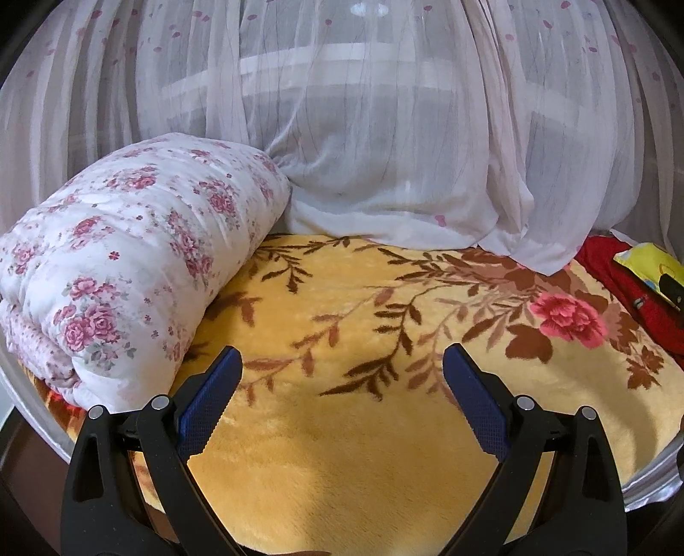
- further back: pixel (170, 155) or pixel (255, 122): pixel (255, 122)
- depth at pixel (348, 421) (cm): 23.1
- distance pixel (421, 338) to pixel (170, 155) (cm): 50.5
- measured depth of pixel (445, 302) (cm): 43.3
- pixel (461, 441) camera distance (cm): 19.5
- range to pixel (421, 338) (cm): 35.8
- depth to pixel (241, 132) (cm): 58.6
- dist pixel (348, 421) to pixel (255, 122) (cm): 68.6
